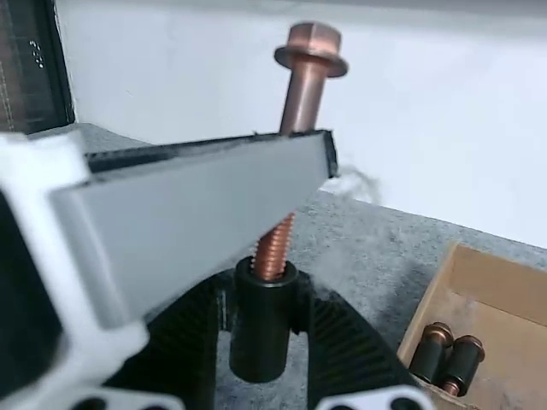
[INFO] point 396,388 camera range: 7.8 centimeters.
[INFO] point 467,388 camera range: 24.8 centimeters.
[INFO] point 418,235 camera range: 46.9 centimeters.
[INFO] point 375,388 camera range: 7.9 centimeters.
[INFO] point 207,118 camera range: 60.7 centimeters.
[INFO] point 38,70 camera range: 68.4 centimeters.
